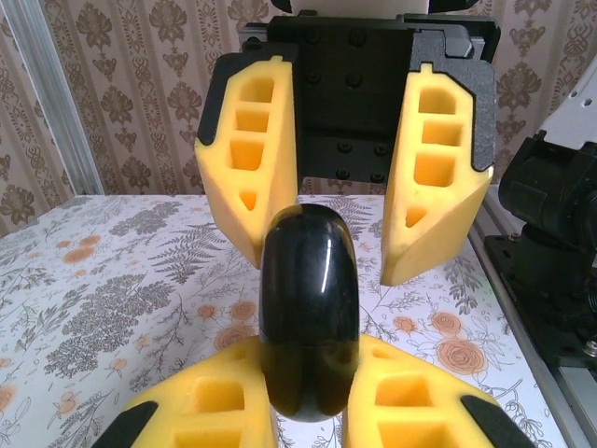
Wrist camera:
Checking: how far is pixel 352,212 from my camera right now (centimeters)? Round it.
57cm
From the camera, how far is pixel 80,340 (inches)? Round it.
14in
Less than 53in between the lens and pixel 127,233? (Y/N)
Y
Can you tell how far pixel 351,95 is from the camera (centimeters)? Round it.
14cm
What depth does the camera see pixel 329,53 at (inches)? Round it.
5in
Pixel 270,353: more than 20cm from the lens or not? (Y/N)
N
